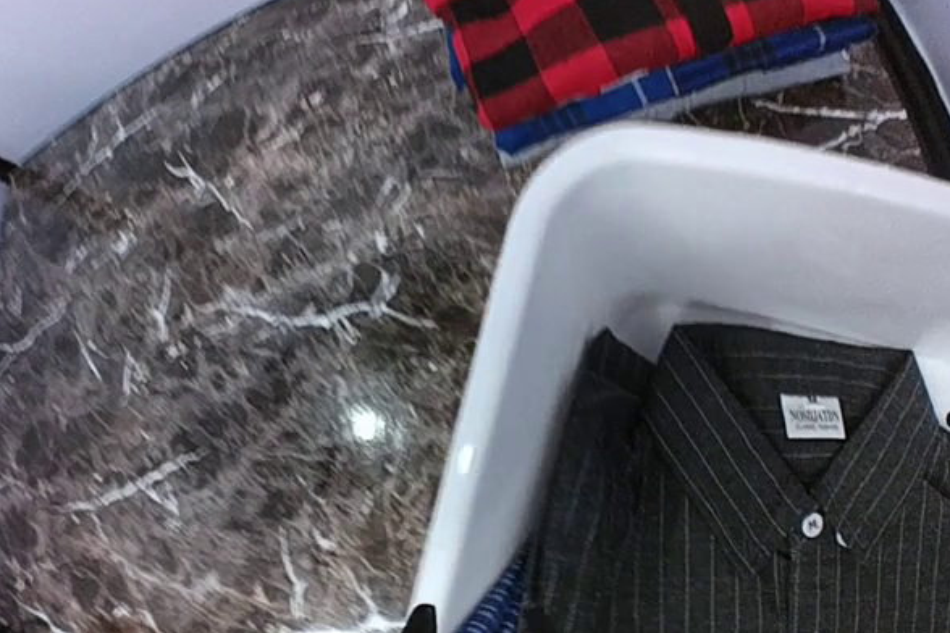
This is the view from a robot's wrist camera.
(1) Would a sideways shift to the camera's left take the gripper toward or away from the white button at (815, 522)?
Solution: Away from
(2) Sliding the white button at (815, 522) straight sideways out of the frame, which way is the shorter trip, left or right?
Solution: Right
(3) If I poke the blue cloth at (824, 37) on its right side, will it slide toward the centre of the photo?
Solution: Yes
